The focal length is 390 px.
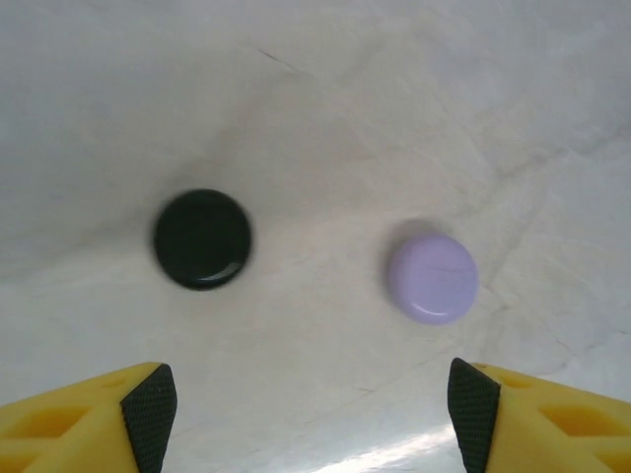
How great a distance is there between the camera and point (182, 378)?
0.192 meters

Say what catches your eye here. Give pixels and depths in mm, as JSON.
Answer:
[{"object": "lavender case", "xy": [433, 279], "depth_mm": 208}, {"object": "black case", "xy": [202, 239], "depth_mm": 182}]

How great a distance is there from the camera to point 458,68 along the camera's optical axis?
240mm

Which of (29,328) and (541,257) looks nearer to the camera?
(29,328)

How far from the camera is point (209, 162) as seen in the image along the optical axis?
0.670 ft

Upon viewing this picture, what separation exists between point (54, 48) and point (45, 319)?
0.135m

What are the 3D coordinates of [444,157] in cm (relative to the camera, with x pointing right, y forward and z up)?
(8.1, 23.2, 4.9)

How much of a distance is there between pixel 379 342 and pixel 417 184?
0.093m

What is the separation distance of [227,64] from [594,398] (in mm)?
211

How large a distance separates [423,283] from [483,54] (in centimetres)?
15.5

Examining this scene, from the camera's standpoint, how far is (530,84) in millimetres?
250

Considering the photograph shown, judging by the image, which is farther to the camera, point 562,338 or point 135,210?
point 562,338

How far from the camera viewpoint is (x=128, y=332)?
0.620 ft

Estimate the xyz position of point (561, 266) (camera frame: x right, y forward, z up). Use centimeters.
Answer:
(15.9, 24.3, -1.8)

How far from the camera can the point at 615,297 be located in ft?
0.818

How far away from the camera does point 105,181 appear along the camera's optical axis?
193 mm

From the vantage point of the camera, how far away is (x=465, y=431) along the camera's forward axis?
86 millimetres

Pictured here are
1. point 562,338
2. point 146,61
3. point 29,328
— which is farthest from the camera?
point 562,338
